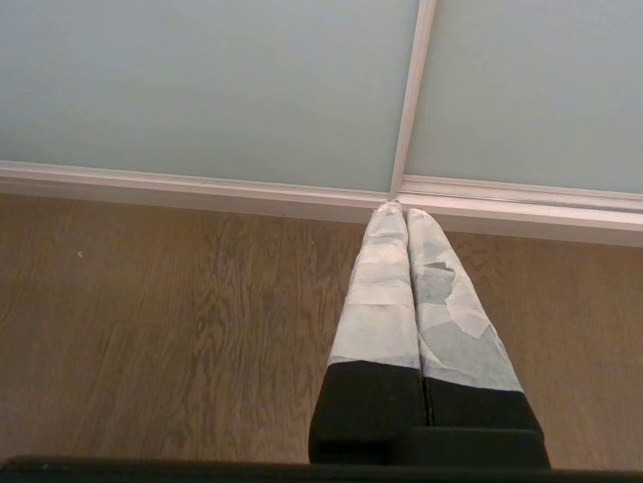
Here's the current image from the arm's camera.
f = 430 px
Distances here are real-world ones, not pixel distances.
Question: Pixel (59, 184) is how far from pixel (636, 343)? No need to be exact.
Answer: ~41 inches

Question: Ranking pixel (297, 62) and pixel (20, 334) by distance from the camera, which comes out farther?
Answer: Pixel (20, 334)

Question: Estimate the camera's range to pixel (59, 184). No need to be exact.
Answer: ~32 inches

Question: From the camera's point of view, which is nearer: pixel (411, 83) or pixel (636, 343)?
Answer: Pixel (411, 83)

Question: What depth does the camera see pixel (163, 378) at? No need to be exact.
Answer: ~27 inches

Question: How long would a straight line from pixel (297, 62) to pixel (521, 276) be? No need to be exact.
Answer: ~21 inches

